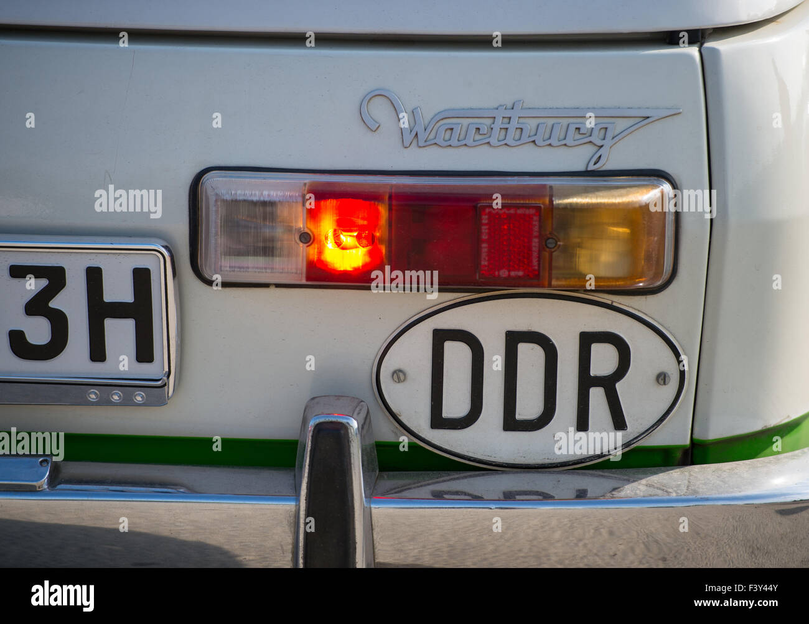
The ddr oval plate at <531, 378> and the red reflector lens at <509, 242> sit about 0.120 m from each other.
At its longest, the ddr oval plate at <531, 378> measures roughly 0.256 m.
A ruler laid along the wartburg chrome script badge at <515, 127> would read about 0.248 m.
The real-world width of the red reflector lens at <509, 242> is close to 0.045 m.
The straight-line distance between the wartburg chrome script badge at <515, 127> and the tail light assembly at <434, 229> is 0.104 m.
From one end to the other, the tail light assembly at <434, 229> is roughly 0.372 m.
